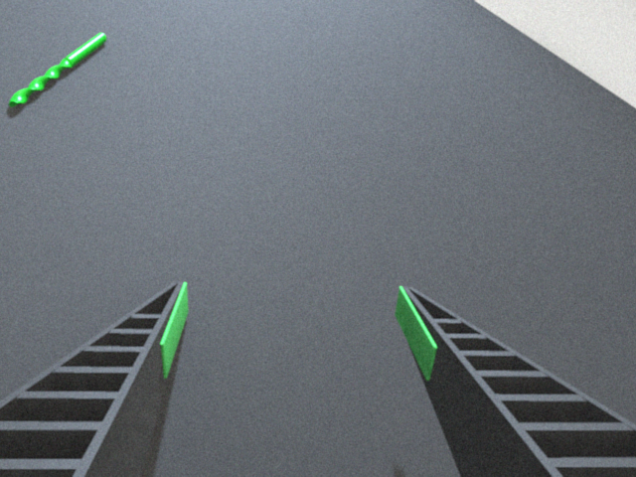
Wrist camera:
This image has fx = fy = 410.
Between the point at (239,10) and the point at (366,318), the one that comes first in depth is the point at (366,318).
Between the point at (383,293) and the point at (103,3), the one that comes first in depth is the point at (383,293).
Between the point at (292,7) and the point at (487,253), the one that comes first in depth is the point at (487,253).
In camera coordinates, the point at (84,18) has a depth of 20.4 centimeters.
